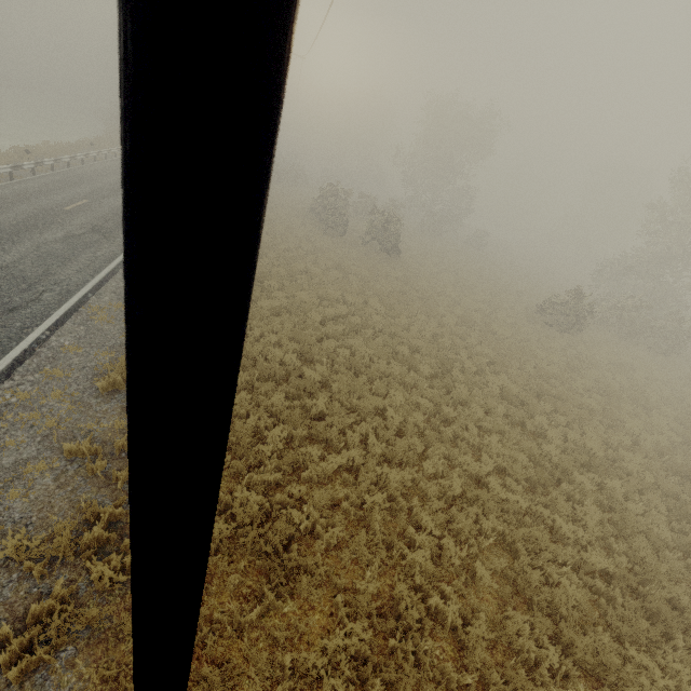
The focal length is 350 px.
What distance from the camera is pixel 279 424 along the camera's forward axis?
8570 millimetres

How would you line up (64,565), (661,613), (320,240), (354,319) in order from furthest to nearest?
(320,240), (354,319), (661,613), (64,565)

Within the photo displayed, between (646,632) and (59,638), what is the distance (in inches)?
368

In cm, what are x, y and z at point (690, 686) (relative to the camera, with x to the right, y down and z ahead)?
(574, 567, 575)

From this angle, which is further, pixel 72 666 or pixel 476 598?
pixel 476 598

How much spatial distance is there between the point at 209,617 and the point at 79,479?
335 cm

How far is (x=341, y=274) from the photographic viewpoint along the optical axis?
60.8 ft

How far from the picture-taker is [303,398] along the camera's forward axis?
9586 millimetres

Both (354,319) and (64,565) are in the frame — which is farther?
(354,319)

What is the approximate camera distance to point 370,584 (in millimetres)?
5742

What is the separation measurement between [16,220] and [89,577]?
15.2 m

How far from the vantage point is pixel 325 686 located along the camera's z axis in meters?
4.63

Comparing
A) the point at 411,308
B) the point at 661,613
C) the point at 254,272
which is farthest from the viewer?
the point at 411,308

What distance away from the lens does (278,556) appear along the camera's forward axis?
18.9 feet

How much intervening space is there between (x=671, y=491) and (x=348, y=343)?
436 inches

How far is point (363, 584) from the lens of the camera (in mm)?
5836

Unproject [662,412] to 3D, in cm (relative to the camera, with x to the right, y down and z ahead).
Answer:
(1301, 277, 1419)

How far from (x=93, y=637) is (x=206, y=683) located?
1.70 meters

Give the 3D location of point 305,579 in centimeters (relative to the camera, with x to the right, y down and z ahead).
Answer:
(-64, 369, 546)

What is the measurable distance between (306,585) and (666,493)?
11.4m

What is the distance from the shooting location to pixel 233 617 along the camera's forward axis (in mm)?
5160

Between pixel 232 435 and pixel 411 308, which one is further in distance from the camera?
pixel 411 308
